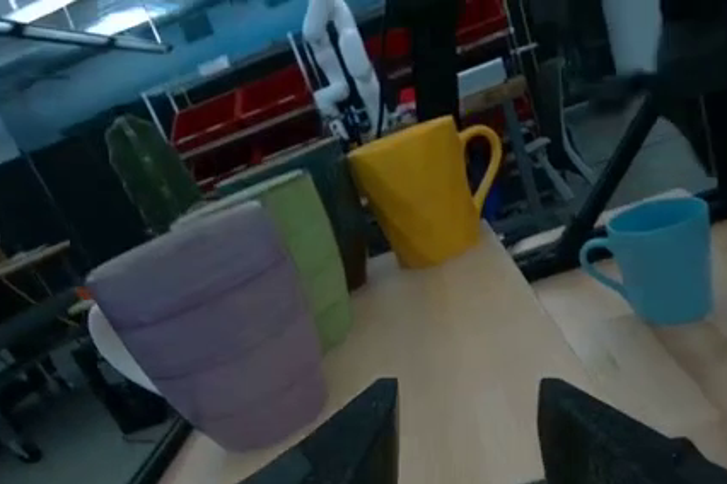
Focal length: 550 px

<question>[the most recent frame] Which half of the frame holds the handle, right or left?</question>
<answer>Right.</answer>
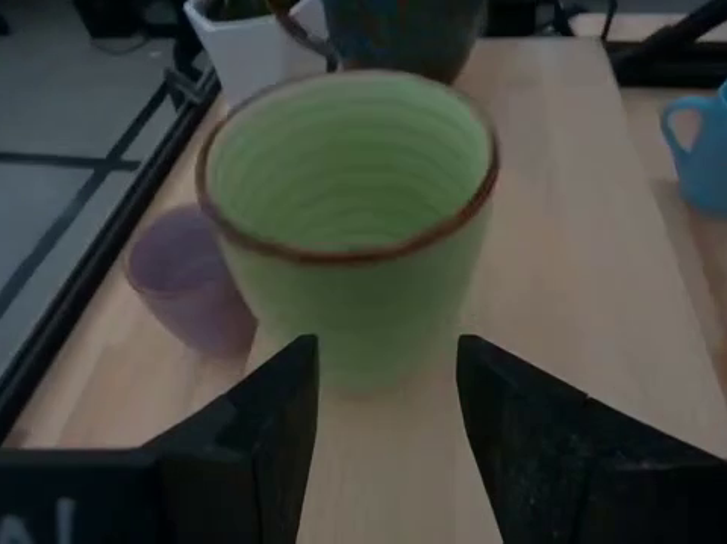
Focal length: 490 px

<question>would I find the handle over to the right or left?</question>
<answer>Right.</answer>
